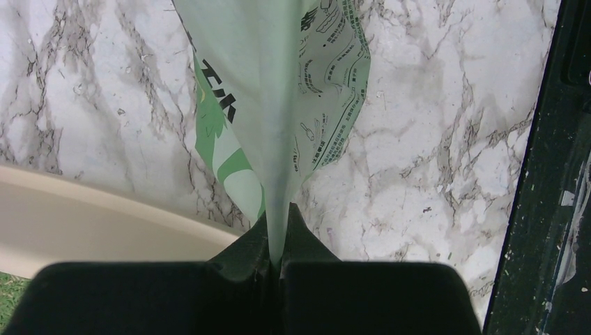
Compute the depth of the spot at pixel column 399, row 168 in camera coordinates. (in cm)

31.3 cm or so.

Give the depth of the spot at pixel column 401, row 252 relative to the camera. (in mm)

Roughly 327 mm from the viewpoint.

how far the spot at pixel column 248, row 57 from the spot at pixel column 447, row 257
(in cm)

That's roughly 31.6 cm.

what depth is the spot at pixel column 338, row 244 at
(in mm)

Close to 323 mm.

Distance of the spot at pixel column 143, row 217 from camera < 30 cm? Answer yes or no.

Yes

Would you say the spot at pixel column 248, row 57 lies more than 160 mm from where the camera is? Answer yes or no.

No

